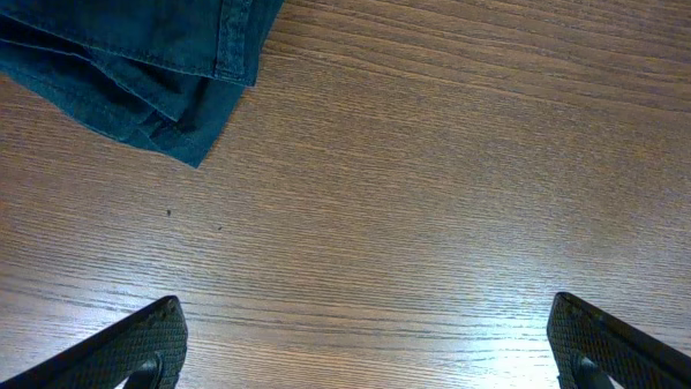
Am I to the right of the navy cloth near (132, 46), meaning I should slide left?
yes
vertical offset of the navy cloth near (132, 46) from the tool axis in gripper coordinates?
It's 5.4 cm up in the gripper's frame.
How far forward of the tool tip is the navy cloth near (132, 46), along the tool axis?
Something like 9.8 cm.
